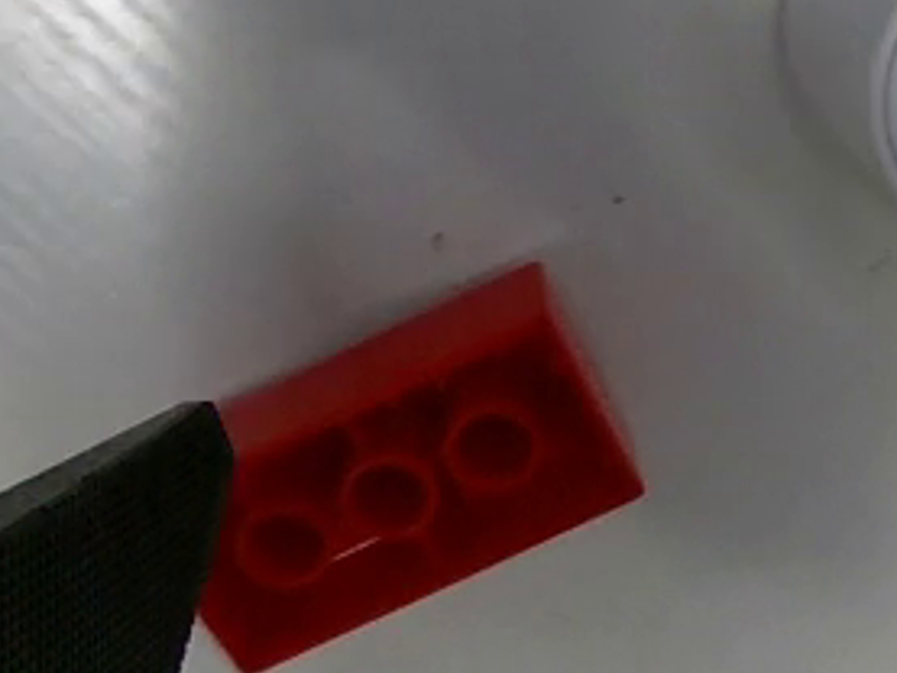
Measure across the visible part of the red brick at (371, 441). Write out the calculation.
Actual size ≈ 3.6 cm
Edges: (333, 358), (441, 589)
Size in the image = √((441 - 333)² + (589 - 358)²) = 255 px
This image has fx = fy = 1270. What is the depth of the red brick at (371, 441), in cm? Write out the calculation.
Depth = focal length × actual size / size in the image = 1270 × 3.6 / 255 = 17.9 cm
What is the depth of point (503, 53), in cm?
17.0
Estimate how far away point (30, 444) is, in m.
0.184
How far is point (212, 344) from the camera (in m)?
0.181
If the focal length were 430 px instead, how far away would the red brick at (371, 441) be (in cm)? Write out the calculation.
Depth = focal length × actual size / size in the image = 430 × 3.6 / 255 = 6.1 cm
